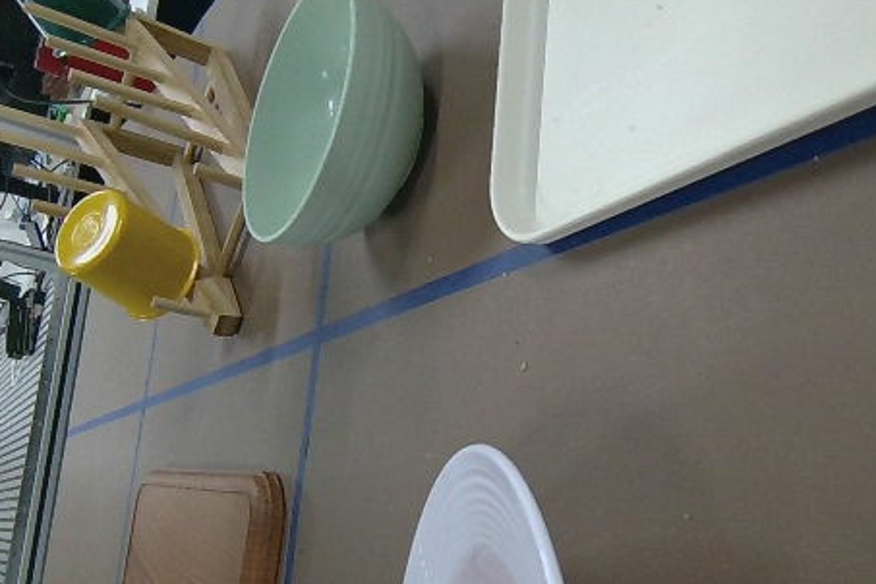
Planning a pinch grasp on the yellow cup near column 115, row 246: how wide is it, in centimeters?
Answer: 6.4
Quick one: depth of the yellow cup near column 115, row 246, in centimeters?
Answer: 59.6
